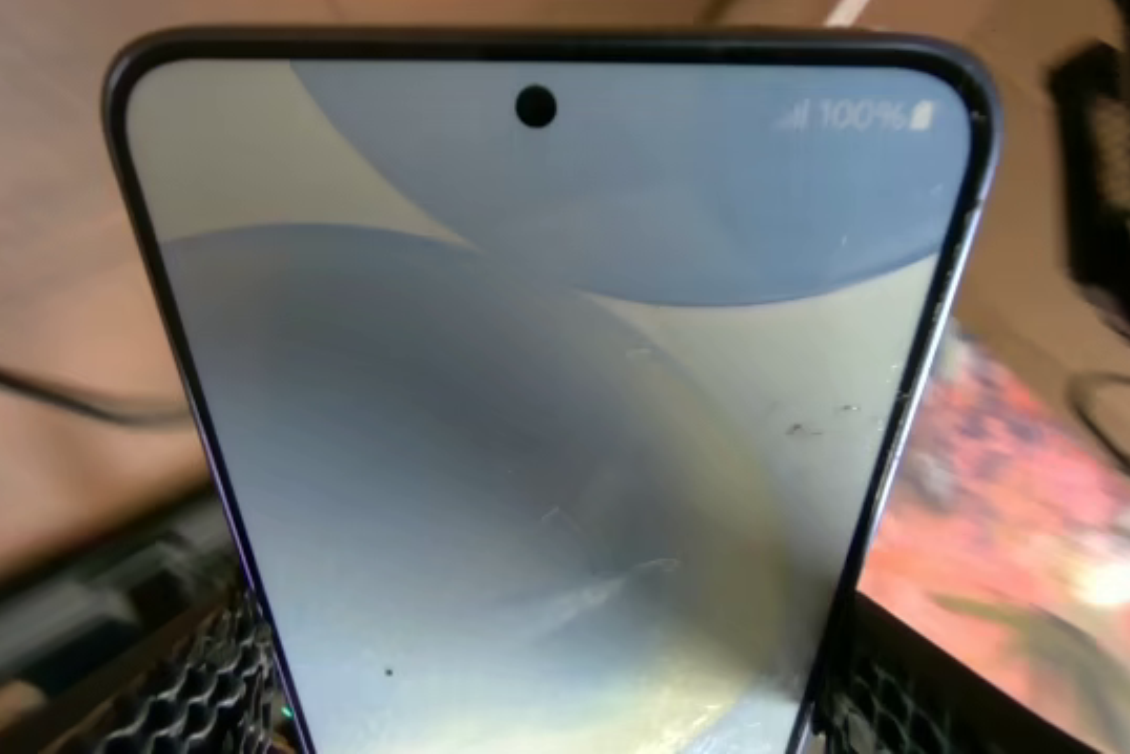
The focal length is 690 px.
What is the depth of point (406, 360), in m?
0.072
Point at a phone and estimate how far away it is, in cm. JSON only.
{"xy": [555, 263], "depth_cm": 6.7}
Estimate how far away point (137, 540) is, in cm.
33.5
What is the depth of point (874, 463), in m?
0.077
